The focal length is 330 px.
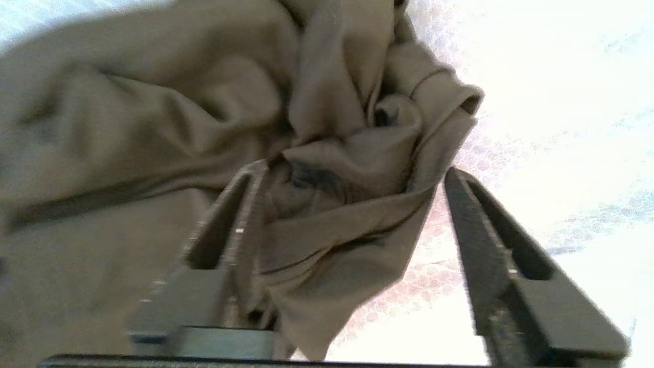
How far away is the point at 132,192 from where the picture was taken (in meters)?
0.152

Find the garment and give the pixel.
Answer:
(154, 143)
